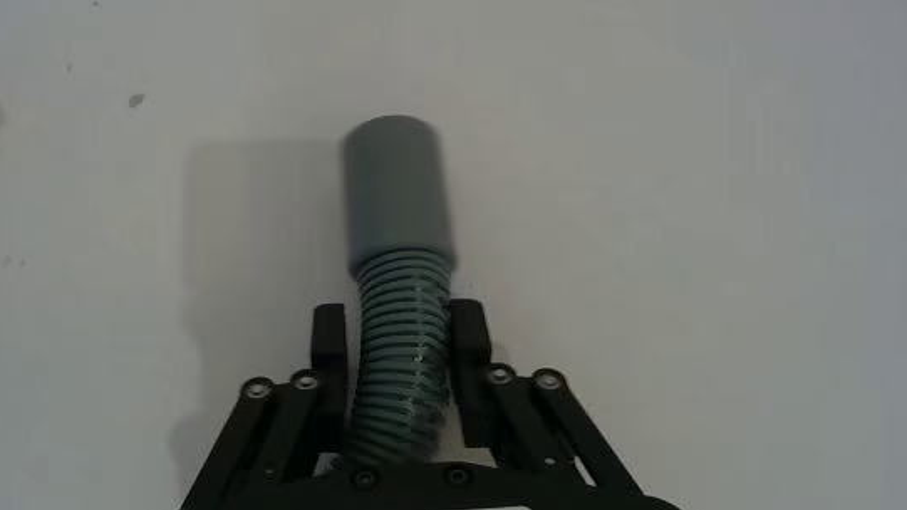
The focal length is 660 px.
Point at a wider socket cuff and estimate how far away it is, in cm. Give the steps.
Position in the image: (401, 197)
Endpoints: (344, 197), (446, 188)
Size in the image = √((446 - 344)² + (197 - 188)²) = 102 px
True size ≈ 2.7 cm
Distance = focal length × true size / size in the image = 660 × 2.7 / 102 = 17.5 cm
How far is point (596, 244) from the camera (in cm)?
16.6
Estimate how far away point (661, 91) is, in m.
0.183
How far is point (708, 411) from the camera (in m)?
0.150
